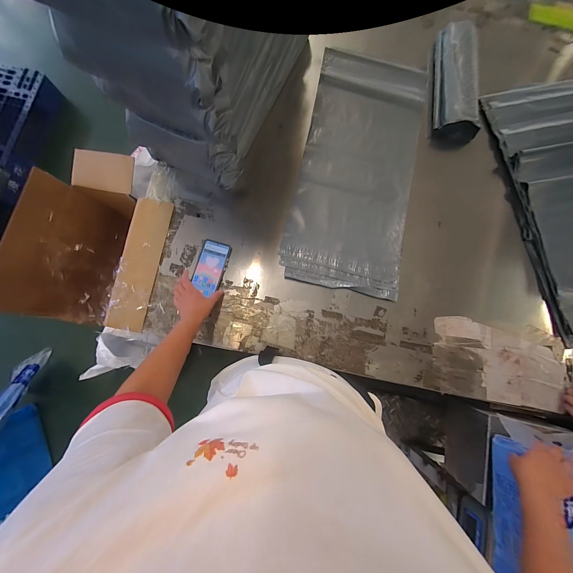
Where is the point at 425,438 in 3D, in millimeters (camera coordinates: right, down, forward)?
(520, 568, 974)

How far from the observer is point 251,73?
0.586 m

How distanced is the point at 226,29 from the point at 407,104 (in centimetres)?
67.0

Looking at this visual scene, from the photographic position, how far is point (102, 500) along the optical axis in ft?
0.584

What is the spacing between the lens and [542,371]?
73.4cm

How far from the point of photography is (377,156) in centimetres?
79.6

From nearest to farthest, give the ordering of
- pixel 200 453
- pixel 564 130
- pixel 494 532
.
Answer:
pixel 200 453 → pixel 494 532 → pixel 564 130

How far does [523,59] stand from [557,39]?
109 millimetres

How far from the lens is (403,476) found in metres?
0.239

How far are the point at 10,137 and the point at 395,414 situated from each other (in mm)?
2468

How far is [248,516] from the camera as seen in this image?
0.176 metres

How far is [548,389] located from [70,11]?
1.270 metres

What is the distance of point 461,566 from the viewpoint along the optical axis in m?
0.199

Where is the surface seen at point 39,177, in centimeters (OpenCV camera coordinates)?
(-65.8, -29.0, 69.3)

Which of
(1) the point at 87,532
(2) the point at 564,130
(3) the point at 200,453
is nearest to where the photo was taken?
(1) the point at 87,532

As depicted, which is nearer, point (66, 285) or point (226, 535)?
point (226, 535)

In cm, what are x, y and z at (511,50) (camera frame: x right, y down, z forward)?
(78.8, -82.6, 91.1)

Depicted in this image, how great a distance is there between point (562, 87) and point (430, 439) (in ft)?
4.094

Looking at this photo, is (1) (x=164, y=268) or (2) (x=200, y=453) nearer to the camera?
(2) (x=200, y=453)

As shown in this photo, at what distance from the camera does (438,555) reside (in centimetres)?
19.4

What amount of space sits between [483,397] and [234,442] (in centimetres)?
78.4

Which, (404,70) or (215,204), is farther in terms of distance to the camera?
(404,70)

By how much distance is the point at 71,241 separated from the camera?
2.676 feet
